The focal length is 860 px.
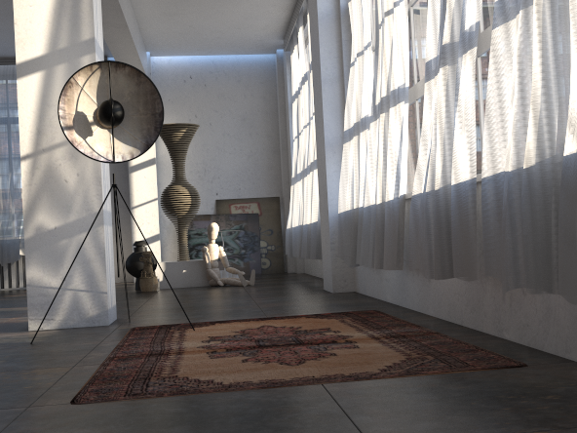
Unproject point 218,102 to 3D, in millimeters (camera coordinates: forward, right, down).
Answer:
(15755, -1253, -2054)

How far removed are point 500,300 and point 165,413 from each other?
6.87ft

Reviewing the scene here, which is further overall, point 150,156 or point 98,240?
point 150,156

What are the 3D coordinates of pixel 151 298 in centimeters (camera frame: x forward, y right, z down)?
(988, -154, 93)

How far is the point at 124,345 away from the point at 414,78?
2.90 m

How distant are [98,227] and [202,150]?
357 inches

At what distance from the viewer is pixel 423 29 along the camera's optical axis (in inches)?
241

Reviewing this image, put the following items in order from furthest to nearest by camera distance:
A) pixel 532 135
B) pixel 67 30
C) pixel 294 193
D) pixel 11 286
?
pixel 11 286
pixel 294 193
pixel 67 30
pixel 532 135

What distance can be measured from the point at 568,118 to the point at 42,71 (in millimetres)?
4692

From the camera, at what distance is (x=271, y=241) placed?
1561cm

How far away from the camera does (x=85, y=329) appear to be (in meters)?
6.49

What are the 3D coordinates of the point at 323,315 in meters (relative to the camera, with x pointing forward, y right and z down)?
(6.32, 0.26, 0.73)

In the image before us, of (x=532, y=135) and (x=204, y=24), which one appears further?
(x=204, y=24)

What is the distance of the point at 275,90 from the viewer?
624 inches

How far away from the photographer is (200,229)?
15490 mm

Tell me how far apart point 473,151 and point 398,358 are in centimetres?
113

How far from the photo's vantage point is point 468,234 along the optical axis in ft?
14.1

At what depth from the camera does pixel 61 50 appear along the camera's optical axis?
6.73m

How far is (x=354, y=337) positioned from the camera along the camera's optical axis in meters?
4.79

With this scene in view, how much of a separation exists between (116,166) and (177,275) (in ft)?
13.4

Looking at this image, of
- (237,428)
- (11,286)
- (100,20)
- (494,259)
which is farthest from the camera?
(11,286)

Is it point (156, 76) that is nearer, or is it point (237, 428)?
point (237, 428)

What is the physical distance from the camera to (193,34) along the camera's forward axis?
14.0m
